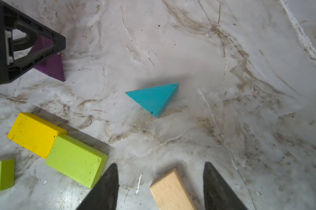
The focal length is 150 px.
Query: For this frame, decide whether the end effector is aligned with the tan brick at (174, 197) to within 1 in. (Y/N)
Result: N
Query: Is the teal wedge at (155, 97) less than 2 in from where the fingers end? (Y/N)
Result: N
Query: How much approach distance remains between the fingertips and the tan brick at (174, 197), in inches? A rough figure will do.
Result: Close to 1 in.
